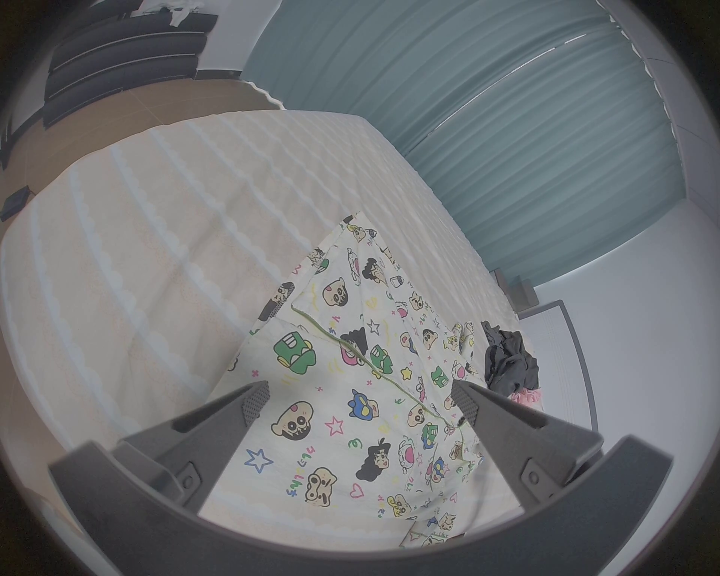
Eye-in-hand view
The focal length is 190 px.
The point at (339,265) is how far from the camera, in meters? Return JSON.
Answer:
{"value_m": 0.310}
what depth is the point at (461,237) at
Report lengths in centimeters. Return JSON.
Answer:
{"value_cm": 103.3}
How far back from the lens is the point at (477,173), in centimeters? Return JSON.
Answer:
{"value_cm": 111.6}
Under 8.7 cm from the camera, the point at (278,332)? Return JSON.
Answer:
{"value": false}
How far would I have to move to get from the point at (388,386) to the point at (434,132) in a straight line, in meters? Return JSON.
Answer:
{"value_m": 1.493}
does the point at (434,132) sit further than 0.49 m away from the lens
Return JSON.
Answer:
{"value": true}
